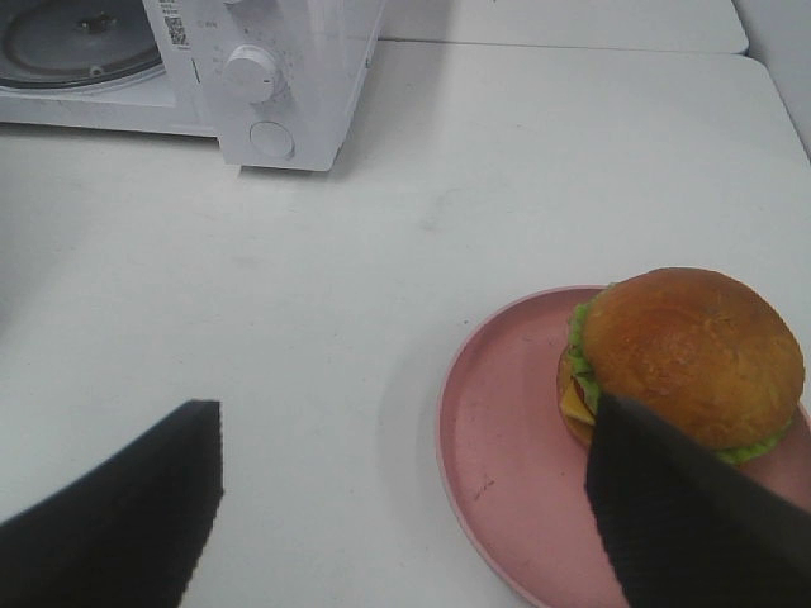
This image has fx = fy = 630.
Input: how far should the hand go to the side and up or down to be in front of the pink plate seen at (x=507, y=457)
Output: Move the gripper 64 mm to the right and 161 mm down.
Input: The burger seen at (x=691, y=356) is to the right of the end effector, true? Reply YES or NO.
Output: YES
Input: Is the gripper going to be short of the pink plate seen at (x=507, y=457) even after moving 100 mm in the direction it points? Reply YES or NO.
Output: YES
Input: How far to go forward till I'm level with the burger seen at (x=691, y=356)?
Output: 169 mm along the approach axis.
